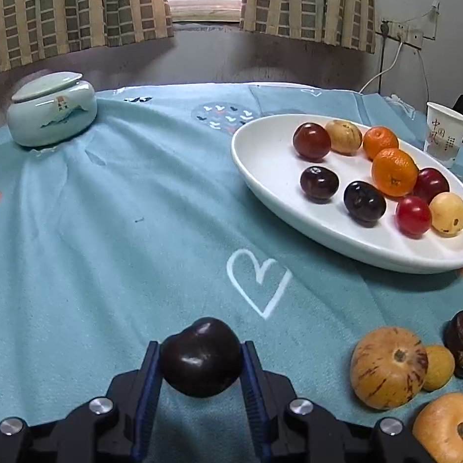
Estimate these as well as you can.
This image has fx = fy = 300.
**To pick up the dark purple plum, how wide is it across, in centimetres? Roughly is fine. Use a full sentence.**
The width across the dark purple plum works out to 3 cm.

**distance the dark purple plum at (201,357) and the lidded pale-green ceramic jar at (52,109)
[centimetres] Roughly is fine. Use a full sentence.**
Between the dark purple plum and the lidded pale-green ceramic jar, the distance is 37 cm.

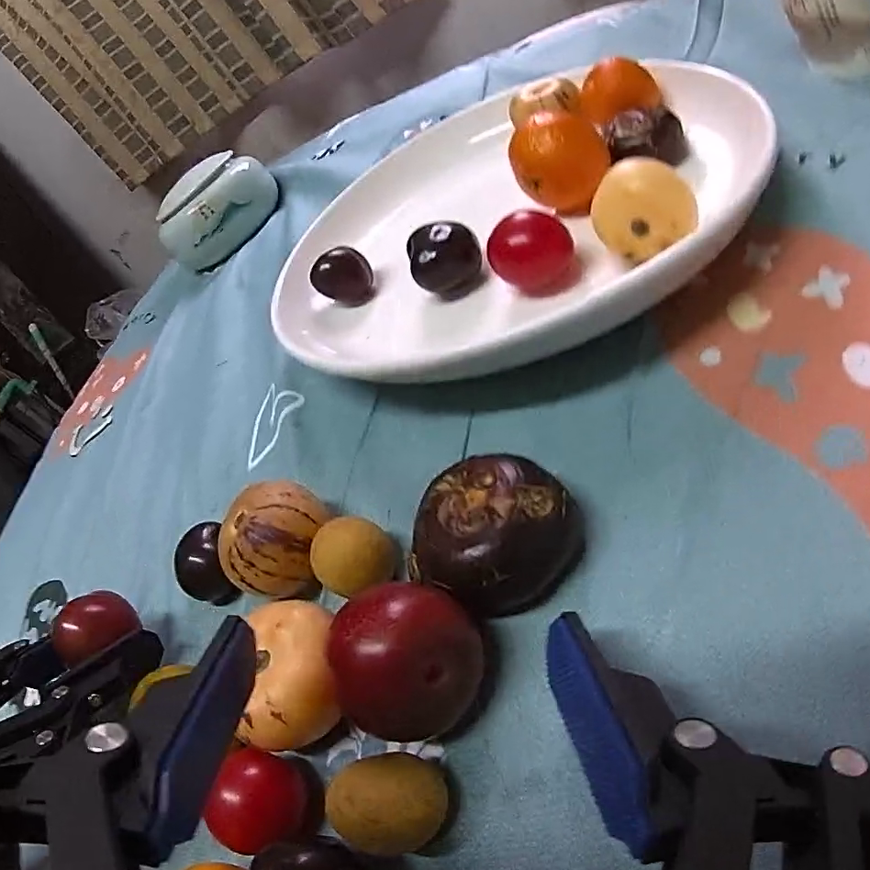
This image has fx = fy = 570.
**To pick up the red plum, how wide is it across, in centimetres? Roughly is fine. Use a full sentence.**
The width across the red plum works out to 4 cm.

**distance the pale green lidded jar at (218,207) and the red plum at (407,662)
[centimetres] Roughly is fine. Use a full sentence.**
Between the pale green lidded jar and the red plum, the distance is 51 cm.

